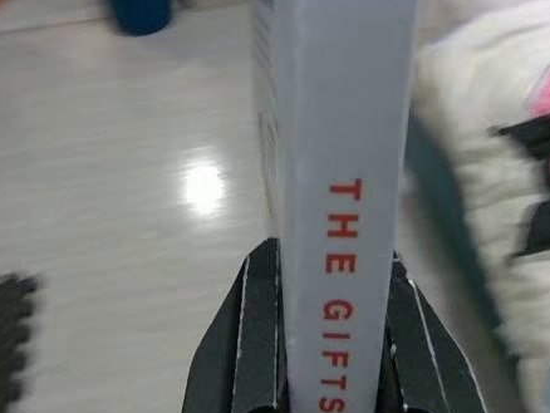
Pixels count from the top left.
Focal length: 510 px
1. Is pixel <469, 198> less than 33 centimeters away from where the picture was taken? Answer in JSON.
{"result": false}
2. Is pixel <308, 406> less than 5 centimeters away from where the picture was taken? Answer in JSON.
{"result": false}
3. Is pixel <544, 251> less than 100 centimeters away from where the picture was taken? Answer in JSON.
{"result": true}
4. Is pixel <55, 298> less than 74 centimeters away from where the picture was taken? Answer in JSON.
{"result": false}
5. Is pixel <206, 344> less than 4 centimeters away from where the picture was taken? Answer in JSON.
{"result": false}
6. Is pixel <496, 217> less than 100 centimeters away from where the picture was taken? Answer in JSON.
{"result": true}
